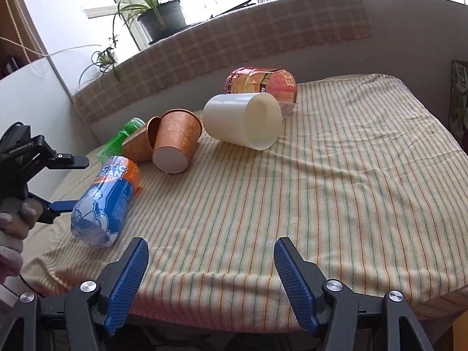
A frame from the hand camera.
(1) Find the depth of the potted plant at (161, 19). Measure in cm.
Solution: ~54.0 centimeters
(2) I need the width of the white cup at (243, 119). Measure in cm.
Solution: ~6.5 centimeters
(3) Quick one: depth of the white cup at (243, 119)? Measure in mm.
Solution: ~252 millimeters
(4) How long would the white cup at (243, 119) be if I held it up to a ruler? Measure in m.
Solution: ~0.109 meters
